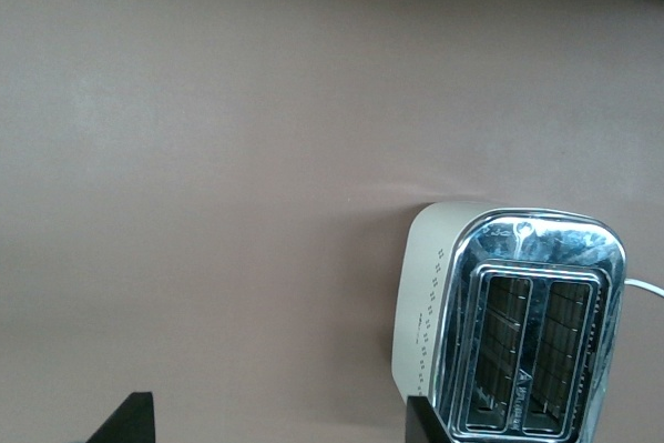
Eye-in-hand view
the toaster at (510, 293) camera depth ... 0.37 metres.
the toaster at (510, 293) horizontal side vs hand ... Right.
